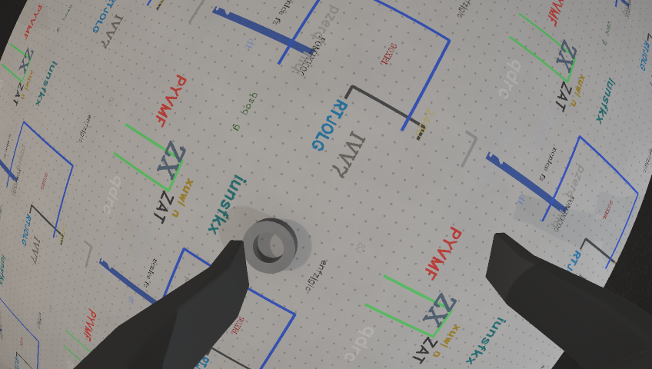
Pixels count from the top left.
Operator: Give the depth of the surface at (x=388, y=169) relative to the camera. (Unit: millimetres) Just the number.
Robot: 333
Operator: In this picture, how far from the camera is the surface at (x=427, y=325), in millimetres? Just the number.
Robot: 343
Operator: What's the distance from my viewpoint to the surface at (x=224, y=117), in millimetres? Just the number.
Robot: 338
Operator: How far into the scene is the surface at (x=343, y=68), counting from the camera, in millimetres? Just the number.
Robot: 328
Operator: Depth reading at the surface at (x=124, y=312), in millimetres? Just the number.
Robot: 362
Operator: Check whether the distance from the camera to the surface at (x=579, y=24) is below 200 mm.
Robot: Nope
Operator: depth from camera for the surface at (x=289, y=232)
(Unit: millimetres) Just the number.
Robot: 323
